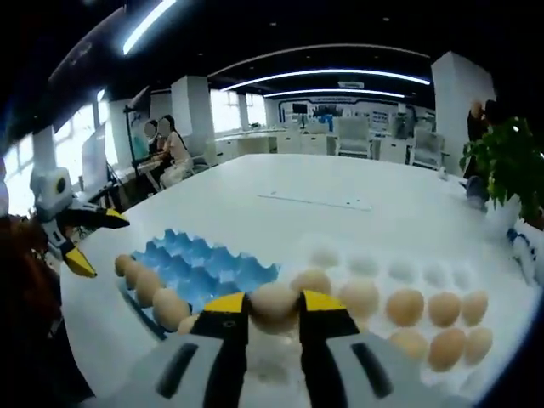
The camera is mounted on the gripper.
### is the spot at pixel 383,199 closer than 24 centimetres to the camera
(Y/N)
N

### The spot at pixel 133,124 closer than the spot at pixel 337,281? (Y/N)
N

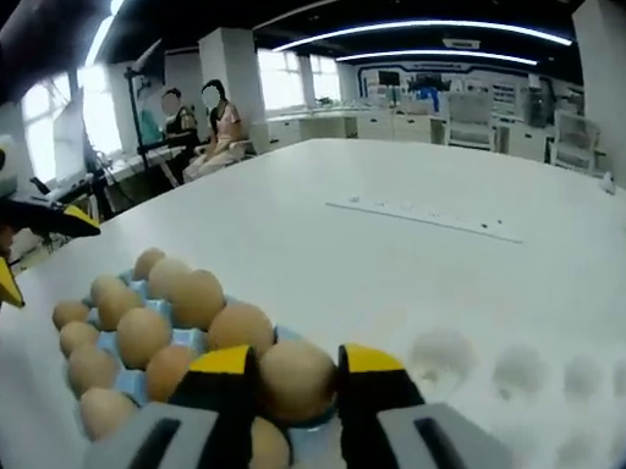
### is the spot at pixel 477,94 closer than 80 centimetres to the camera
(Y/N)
N

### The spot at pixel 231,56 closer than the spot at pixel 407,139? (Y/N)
N

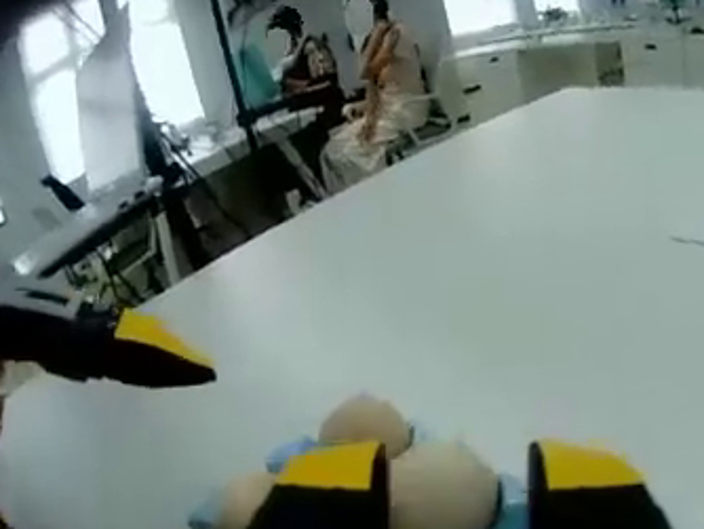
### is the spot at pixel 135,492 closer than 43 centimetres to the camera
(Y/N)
Y

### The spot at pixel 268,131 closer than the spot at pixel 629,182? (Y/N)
N

